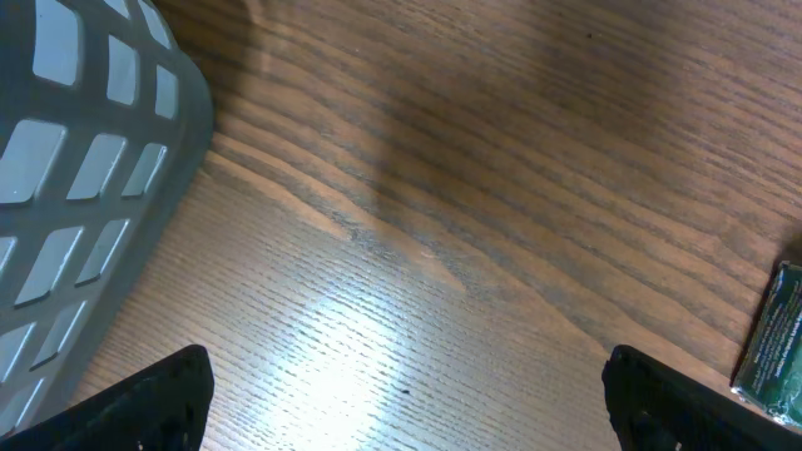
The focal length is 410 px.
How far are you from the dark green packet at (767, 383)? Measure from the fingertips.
The dark green packet at (767, 383) sits 17.7cm from the gripper's fingertips.

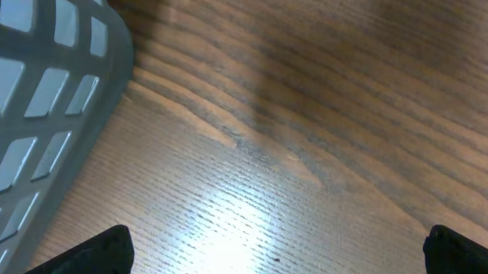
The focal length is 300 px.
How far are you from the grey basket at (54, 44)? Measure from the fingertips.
The grey basket at (54, 44) sits 11.5cm from the gripper's fingertips.

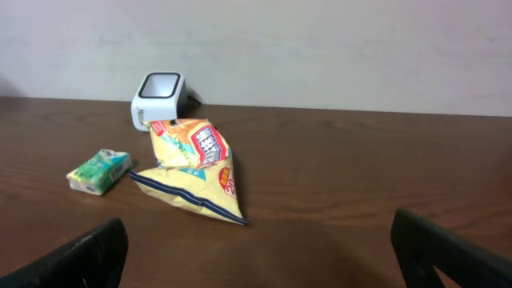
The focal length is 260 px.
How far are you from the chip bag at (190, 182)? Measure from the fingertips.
The chip bag at (190, 182) sits 19.5cm from the gripper's fingertips.

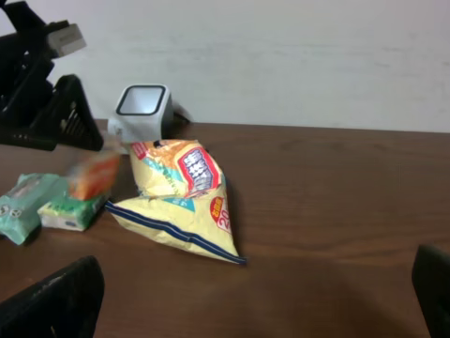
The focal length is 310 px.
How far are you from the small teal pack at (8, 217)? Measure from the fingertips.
The small teal pack at (8, 217) sits 34.9cm from the gripper's fingertips.

